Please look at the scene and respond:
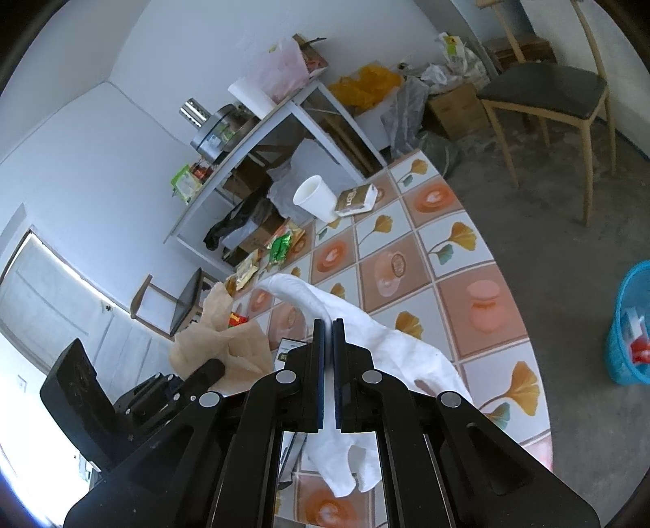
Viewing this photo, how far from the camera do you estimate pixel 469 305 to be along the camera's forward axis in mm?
226

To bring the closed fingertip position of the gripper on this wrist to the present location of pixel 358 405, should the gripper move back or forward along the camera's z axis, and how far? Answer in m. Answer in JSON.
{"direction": "back", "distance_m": 0.057}

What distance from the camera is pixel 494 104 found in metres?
0.512

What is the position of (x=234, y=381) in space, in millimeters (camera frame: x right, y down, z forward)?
(-78, 92, 176)

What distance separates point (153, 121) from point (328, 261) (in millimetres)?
2878

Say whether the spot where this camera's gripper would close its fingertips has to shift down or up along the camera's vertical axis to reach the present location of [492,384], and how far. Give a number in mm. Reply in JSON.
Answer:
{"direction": "down", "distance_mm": 65}

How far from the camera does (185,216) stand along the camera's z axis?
1.184m

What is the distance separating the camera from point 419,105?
1026mm

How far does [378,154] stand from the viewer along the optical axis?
1.355 m

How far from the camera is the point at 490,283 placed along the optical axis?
22.8 cm

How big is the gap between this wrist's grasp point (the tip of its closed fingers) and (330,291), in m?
0.258

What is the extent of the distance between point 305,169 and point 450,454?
61.68 inches

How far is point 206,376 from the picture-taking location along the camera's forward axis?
6.61 inches

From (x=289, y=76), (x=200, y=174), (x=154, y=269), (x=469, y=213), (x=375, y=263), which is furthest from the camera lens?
(x=154, y=269)

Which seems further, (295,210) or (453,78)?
(295,210)

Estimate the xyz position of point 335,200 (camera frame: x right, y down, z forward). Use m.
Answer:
(0.007, -0.135, 0.488)

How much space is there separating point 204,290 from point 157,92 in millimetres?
2149

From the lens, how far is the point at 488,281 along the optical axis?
0.757 ft

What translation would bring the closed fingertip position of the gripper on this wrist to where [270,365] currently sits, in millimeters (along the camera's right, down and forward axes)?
(-49, 40, 53)

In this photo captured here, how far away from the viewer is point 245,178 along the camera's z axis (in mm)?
1865

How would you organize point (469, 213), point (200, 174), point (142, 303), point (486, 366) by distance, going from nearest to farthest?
point (486, 366)
point (469, 213)
point (200, 174)
point (142, 303)

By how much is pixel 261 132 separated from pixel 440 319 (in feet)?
2.829

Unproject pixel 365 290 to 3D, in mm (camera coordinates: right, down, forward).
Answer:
(45, 31, 338)

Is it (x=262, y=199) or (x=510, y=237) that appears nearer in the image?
(x=510, y=237)

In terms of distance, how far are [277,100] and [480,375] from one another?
935 mm

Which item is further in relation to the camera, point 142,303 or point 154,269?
point 154,269

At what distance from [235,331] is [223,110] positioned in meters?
1.142
